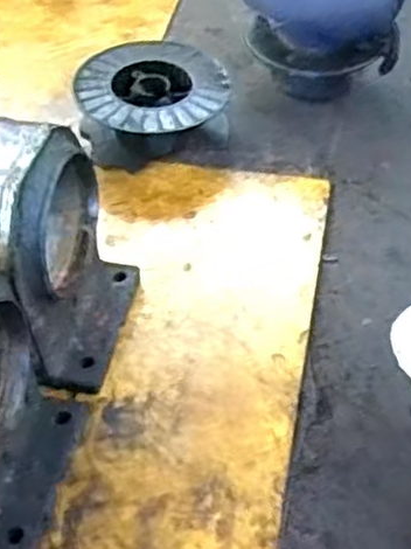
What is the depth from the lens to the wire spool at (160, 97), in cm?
133.6
